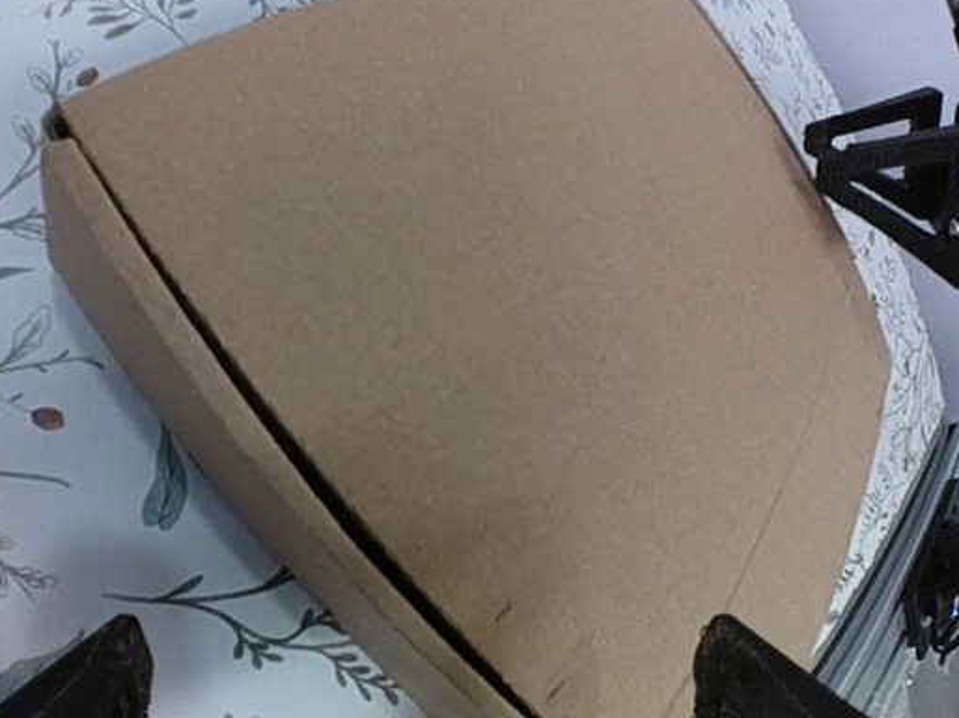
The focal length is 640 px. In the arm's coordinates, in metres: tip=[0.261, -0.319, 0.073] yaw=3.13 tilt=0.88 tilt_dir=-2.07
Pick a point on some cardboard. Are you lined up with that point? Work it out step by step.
Cardboard: pixel (461, 256)
Where the gripper would land if lowered vertically: (369, 645)
Offset right in the image ≈ 0.013 m
Offset up in the image ≈ 0.076 m
Image right, in the arm's axes = (cos(yaw), sin(yaw)) = (cos(3.13), sin(3.13)) = (-1.000, 0.012)
Image up, in the arm's axes = (-sin(yaw), cos(yaw)) = (-0.012, -1.000)
Move = offset right × image right + offset up × image up = 0.013 × (-1.000, 0.012) + 0.076 × (-0.012, -1.000) = (-0.014, -0.076) m
Target = tip + move = (0.261, -0.319) + (-0.014, -0.076) = (0.247, -0.395) m
Length of the move = √((-0.014)² + (-0.076)²) = 0.077 m
Lined up (within 0.02 m)? 0.077 ≥ 0.02, so no
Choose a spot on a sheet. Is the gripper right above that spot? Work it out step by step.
Sheet: pixel (13, 502)
Where the gripper would land if lowered vertically: (369, 645)
Offset right in the image ≈ -0.070 m
Offset up in the image ≈ 0.022 m
Image right, in the arm's axes = (cos(yaw), sin(yaw)) = (cos(3.13), sin(3.13)) = (-1.000, 0.012)
Image up, in the arm's axes = (-sin(yaw), cos(yaw)) = (-0.012, -1.000)
Move = offset right × image right + offset up × image up = -0.070 × (-1.000, 0.012) + 0.022 × (-0.012, -1.000) = (0.070, -0.023) m
Target = tip + move = (0.261, -0.319) + (0.070, -0.023) = (0.331, -0.342) m
Length of the move = √(0.070² + (-0.023)²) = 0.074 m
Lined up (within 0.02 m)? 0.074 ≥ 0.02, so no
